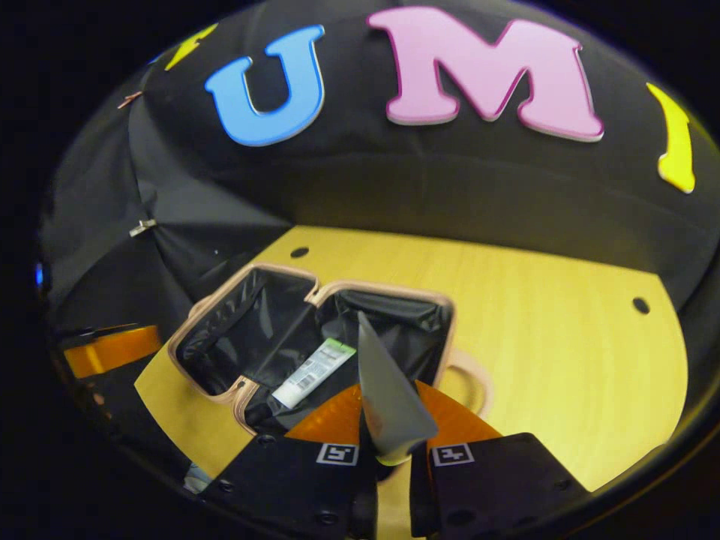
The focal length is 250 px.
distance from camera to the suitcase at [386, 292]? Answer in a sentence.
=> Along the camera's viewing axis, the suitcase at [386, 292] is 38.1 centimeters out.
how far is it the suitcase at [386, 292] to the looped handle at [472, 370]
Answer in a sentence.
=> distance from the suitcase at [386, 292] to the looped handle at [472, 370] is roughly 18.9 centimeters
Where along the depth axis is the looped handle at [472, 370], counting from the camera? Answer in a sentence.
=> The depth of the looped handle at [472, 370] is 26.0 centimeters.
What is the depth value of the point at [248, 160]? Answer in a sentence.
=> Seen from the camera, the point at [248, 160] lies at a depth of 52.3 centimeters.
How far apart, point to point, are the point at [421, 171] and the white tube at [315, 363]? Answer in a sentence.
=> The white tube at [315, 363] lies at a distance from the point at [421, 171] of about 42.0 centimeters.
